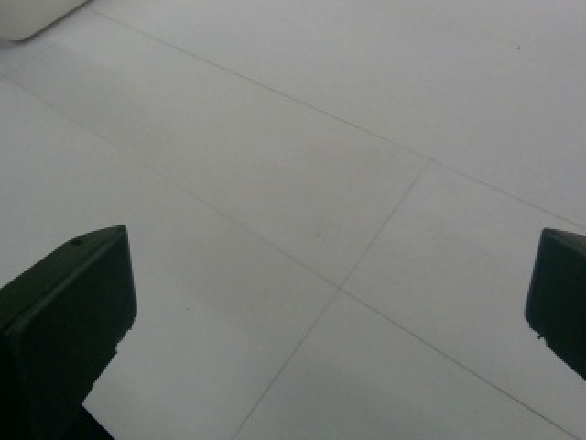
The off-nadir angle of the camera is 31°.
